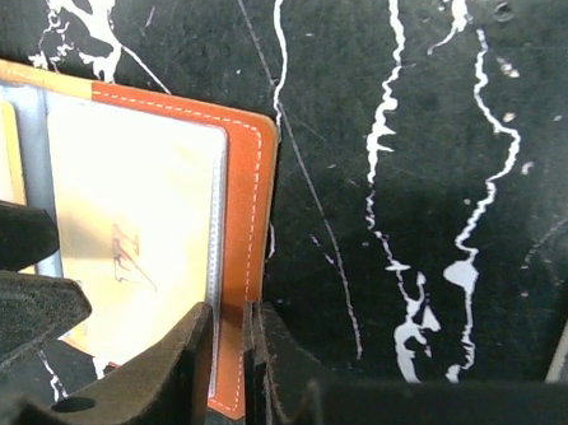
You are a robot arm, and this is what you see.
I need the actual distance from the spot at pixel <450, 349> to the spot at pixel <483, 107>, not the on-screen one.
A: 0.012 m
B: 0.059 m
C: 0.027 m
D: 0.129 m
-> B
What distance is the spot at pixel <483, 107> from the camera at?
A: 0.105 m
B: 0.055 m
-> A
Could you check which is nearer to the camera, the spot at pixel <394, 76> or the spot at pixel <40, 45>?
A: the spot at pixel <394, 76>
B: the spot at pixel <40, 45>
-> A
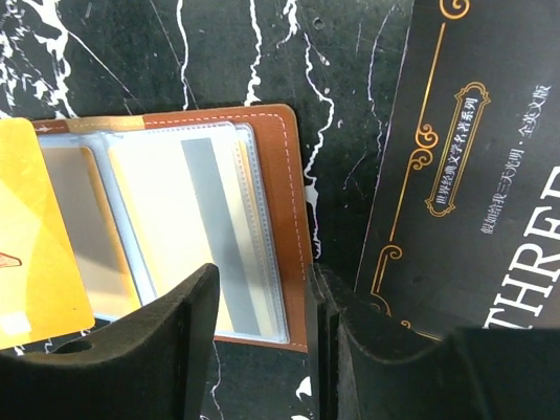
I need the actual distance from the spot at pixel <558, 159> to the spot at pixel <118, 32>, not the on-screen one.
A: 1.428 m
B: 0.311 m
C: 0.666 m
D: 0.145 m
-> D
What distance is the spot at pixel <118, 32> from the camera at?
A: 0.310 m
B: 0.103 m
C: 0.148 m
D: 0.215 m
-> C
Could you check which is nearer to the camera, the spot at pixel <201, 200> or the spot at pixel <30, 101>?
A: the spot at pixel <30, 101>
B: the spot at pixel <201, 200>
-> B
